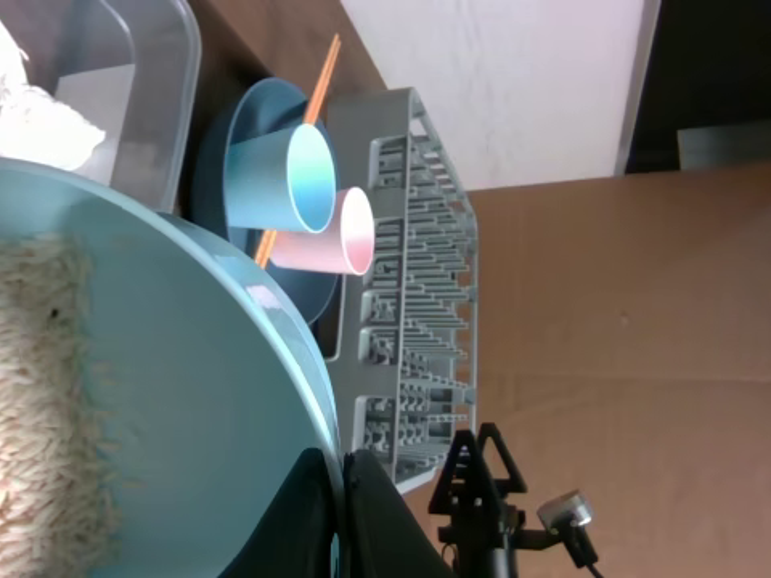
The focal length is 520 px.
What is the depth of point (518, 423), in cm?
103.0
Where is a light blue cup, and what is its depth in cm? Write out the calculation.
Pixel: (280, 166)
Edge pixels: (280, 130), (280, 228)
Size in pixels = 228 - 130 = 98 px
Physical size ≈ 6.6 cm
Distance from the camera = focal length * physical size / size in pixels = 520 * 6.6 / 98 = 35.0 cm
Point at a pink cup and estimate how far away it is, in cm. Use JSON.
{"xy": [333, 251], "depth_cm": 43.1}
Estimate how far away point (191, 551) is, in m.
0.133
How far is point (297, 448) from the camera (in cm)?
11.4
